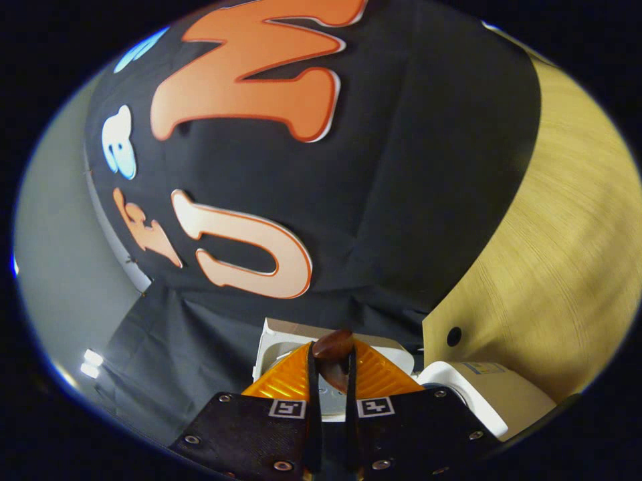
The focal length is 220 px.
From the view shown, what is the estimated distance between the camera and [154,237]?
48.9 centimetres

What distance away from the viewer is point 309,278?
426 mm

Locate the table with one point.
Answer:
(567, 254)

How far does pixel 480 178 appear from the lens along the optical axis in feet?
0.82

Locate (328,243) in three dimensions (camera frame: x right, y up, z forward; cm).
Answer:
(1.3, -0.6, 35.5)

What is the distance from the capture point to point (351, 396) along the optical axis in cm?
6.5

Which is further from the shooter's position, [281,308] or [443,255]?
[281,308]

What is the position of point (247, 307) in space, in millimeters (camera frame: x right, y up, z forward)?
(-241, -245, 634)

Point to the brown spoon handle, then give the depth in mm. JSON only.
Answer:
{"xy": [334, 364], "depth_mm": 102}

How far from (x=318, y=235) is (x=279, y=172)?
0.13 m

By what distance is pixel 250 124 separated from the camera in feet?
0.77

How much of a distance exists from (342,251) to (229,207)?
211 millimetres

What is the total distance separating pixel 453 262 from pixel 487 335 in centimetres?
18.5

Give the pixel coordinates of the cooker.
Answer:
[487, 394]

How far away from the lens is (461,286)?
0.42 m

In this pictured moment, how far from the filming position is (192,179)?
313 millimetres

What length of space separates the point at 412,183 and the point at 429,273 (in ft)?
0.71

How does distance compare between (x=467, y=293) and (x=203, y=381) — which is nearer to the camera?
(x=467, y=293)

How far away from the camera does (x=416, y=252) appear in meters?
0.34

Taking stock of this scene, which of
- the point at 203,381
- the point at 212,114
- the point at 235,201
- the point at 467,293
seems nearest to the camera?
the point at 212,114
